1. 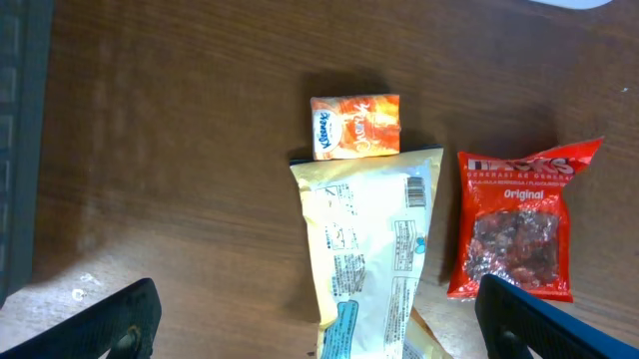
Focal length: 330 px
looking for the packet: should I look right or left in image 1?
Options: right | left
right
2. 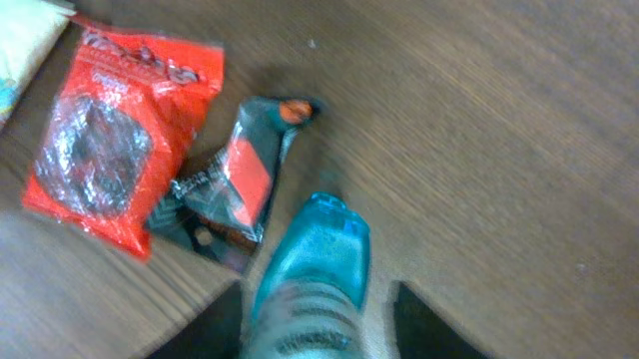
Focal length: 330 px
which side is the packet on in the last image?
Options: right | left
left
